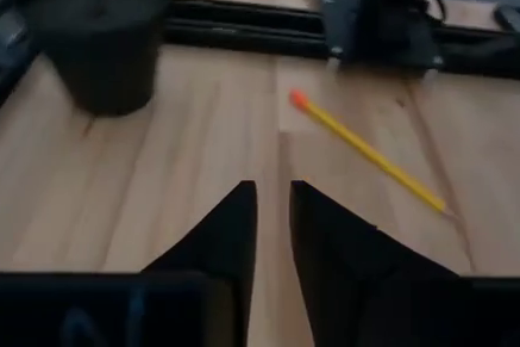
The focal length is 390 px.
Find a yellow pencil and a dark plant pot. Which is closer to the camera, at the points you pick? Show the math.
Yellow pencil: at (367, 150), depth ≈ 33.8 cm
Dark plant pot: at (99, 31), depth ≈ 26.8 cm
Depths: 26.8 < 33.8
Closer: dark plant pot
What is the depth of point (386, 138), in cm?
35.3
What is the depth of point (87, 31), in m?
0.267
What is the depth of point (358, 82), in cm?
40.7
